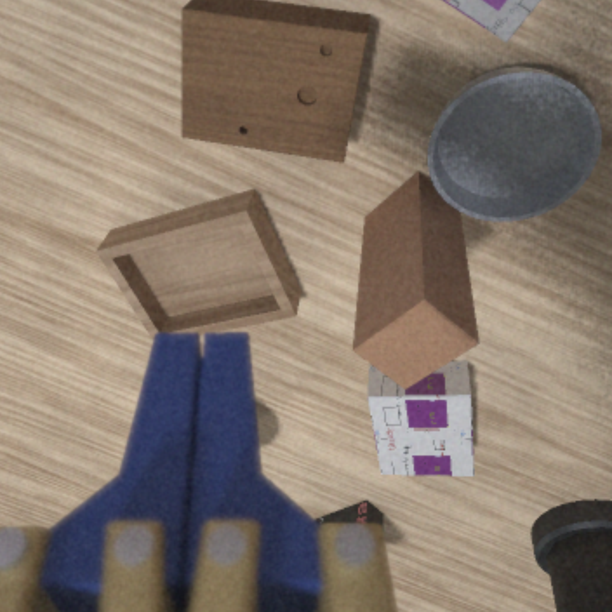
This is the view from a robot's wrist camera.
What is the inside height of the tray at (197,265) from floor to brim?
0.7 inches
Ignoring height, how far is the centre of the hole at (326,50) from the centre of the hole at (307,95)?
0.9 inches
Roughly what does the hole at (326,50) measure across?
0.2 inches
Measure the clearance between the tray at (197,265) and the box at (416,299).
2.1 inches
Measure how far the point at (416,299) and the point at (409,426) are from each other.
7.0 inches
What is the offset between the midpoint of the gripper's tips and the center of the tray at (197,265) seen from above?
6.4 inches
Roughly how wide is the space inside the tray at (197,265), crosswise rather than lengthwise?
2.4 inches
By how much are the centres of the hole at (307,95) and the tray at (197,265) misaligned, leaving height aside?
5.3 inches
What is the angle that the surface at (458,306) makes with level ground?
90°
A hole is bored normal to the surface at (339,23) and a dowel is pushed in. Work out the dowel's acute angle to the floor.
1°
